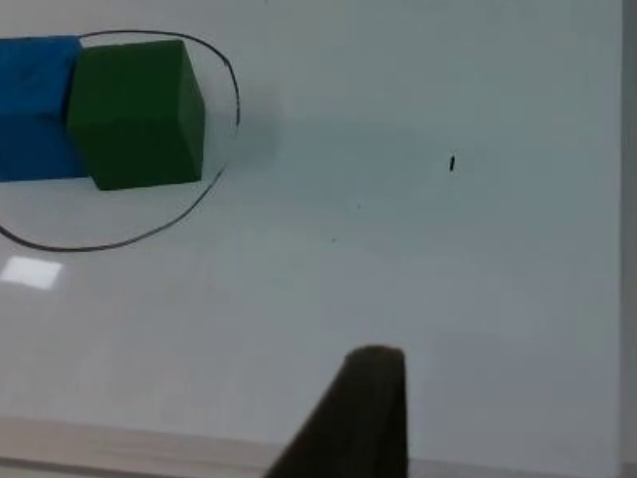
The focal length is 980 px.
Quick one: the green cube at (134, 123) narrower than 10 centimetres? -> yes
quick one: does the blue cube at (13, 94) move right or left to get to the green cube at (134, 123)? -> right
